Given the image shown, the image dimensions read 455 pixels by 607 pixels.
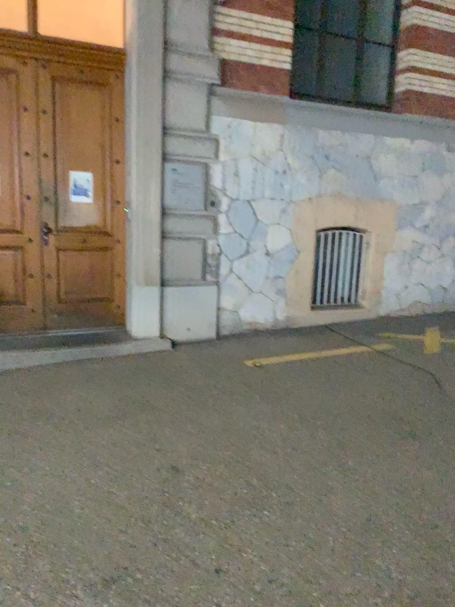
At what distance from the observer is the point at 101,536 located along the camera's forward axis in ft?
7.81

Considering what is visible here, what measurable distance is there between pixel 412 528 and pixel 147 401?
84.4 inches

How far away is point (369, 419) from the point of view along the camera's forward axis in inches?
145

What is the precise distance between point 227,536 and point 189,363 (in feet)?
8.18

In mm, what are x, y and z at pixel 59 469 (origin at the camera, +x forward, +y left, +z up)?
(2949, 981, -1012)

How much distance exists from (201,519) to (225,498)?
0.22m

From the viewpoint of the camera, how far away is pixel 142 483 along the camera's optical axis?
2.82 metres

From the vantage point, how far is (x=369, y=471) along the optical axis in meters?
2.99

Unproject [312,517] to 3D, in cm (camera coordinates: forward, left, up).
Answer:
(256, -44, -112)

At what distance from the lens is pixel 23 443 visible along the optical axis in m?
3.24

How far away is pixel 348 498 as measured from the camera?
2.72 m

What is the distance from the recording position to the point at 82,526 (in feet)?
8.03

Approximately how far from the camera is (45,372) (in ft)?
14.9

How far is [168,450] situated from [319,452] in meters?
0.96

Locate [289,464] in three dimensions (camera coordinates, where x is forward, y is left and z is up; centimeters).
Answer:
(305, -38, -102)

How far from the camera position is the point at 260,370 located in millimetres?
4668
